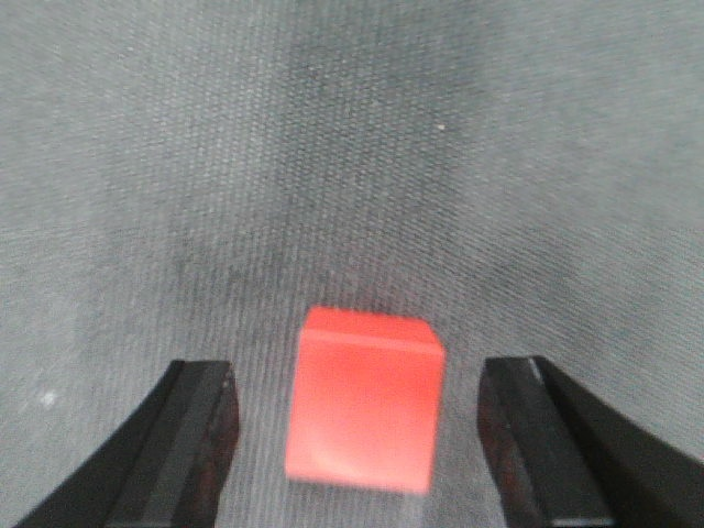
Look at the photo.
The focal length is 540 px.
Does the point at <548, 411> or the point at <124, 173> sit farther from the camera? the point at <124, 173>
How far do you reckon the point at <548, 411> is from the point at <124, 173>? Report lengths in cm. 13.0 cm
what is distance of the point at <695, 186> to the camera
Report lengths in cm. 16.1 cm
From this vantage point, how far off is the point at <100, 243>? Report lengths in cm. 16.1 cm
